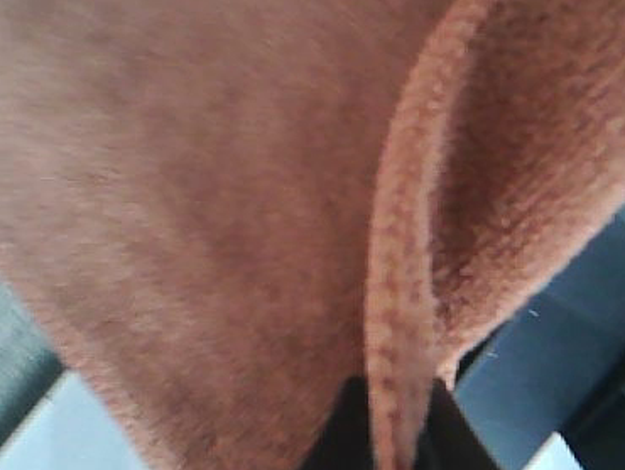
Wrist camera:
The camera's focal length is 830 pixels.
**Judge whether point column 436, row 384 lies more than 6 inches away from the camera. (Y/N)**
N

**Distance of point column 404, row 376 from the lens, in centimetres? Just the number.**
10.3

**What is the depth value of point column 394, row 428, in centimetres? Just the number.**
9.8

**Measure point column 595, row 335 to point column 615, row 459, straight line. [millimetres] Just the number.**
57

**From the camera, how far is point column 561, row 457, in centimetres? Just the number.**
38.3

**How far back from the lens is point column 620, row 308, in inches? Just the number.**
13.7

